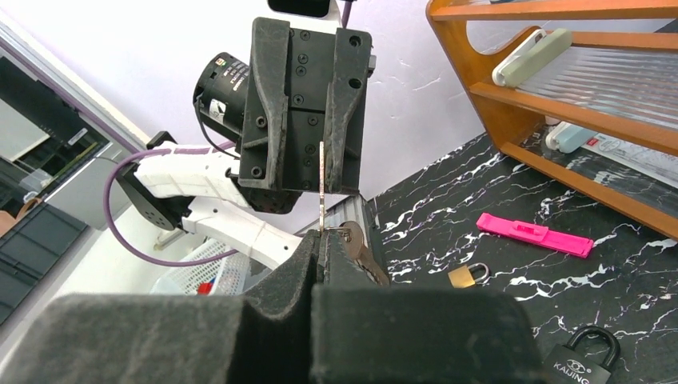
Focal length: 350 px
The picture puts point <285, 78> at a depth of 19.7 centimetres.
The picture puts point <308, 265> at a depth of 9.9 centimetres.
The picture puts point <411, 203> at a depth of 71.5 centimetres.
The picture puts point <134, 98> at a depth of 69.0 centimetres.
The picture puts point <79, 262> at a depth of 219.0 centimetres.
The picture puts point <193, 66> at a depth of 66.1 centimetres.
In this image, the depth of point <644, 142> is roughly 31.9 centimetres.
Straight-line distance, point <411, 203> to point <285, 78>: 55.5 centimetres.
